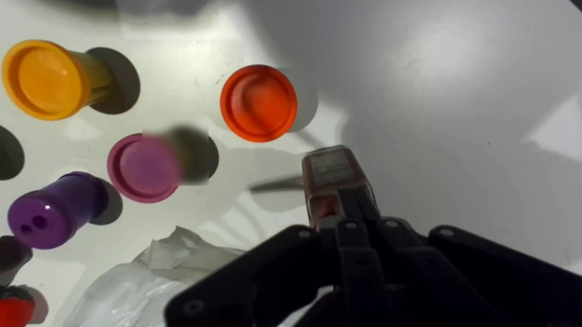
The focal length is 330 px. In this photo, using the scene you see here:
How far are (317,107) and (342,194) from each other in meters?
0.128

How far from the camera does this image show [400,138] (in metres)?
0.280

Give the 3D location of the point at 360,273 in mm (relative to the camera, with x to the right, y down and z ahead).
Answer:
(19, 30, 93)

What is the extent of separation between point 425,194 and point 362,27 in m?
0.152

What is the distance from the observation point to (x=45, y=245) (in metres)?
0.249

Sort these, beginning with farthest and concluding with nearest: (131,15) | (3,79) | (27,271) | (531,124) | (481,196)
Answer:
(27,271), (481,196), (531,124), (131,15), (3,79)

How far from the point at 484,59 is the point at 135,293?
0.333 meters

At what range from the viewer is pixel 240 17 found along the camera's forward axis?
252 millimetres

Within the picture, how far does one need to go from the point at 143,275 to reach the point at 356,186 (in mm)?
191

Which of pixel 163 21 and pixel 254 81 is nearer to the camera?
pixel 254 81

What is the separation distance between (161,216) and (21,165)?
126mm

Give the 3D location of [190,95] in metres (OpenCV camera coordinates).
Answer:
(-0.083, -0.057, 0.270)

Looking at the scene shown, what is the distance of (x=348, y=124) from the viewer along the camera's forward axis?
0.907 ft

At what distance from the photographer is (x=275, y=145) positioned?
28.2cm

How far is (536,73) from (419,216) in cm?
14.7

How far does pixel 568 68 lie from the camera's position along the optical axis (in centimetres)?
26.2

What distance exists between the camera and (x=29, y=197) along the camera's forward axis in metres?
0.240

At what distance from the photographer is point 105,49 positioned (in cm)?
26.0

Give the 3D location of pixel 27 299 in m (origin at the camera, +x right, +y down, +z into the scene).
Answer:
(-0.256, 0.130, 0.322)

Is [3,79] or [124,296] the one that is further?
[124,296]

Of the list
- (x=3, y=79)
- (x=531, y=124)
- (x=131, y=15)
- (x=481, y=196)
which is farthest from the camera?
(x=481, y=196)

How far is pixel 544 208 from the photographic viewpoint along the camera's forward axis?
29.9 centimetres

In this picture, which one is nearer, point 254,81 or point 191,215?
point 254,81
